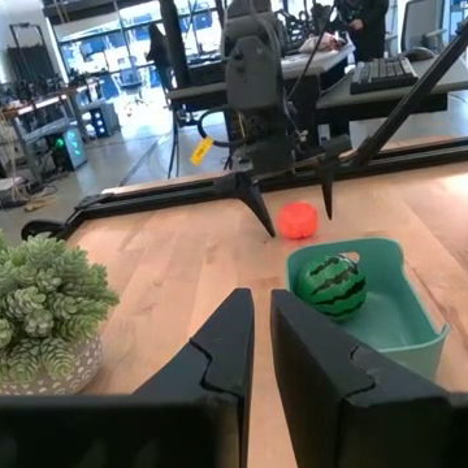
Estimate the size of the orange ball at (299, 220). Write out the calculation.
Physical size: about 4.7 cm
Edge pixels: (278, 220), (316, 220)
Size in the image = 316 - 278 = 38 px
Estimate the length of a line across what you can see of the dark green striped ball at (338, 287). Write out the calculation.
Physical size: about 5.5 cm
Edge pixels: (306, 266), (362, 303)
Size in the image = sqrt((362 - 306)^2 + (303 - 266)^2) = 67 px
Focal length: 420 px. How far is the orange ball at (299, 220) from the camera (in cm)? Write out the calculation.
Depth = focal length * physical size / size in the image = 420 * 4.7 / 38 = 51.9 cm
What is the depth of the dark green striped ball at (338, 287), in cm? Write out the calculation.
Depth = focal length * physical size / size in the image = 420 * 5.5 / 67 = 34.5 cm
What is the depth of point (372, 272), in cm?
38.8
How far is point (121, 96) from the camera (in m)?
4.917
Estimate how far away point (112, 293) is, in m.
0.364
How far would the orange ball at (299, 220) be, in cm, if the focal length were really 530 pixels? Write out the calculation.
Depth = focal length * physical size / size in the image = 530 * 4.7 / 38 = 65.6 cm
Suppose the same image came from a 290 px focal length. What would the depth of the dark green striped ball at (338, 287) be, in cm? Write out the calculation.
Depth = focal length * physical size / size in the image = 290 * 5.5 / 67 = 23.8 cm
